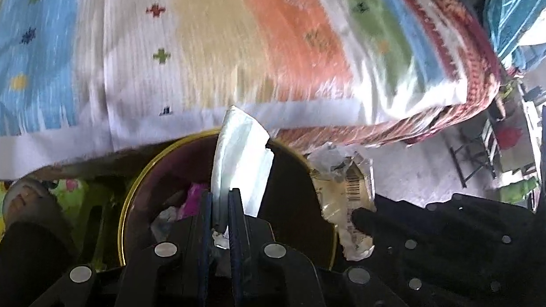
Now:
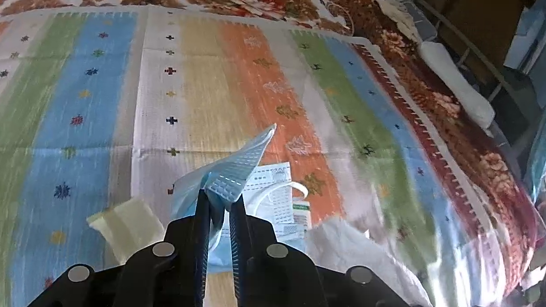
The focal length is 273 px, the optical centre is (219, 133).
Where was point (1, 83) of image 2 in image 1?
out of view
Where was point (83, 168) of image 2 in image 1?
out of view
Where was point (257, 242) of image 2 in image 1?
on the gripper
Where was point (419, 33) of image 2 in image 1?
out of view
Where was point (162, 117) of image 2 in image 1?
out of view
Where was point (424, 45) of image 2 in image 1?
out of view
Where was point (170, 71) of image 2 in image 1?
out of view
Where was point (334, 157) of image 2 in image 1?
out of view
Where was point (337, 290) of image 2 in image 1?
on the gripper
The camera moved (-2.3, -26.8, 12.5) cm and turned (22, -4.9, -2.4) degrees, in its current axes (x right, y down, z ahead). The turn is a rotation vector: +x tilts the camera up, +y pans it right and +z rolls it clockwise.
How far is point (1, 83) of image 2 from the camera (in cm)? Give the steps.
In image 1: out of view, so can't triangulate
Estimated depth ≈ 37.5 cm
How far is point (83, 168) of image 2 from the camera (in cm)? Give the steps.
In image 1: out of view, so can't triangulate
Estimated depth ≈ 31.6 cm
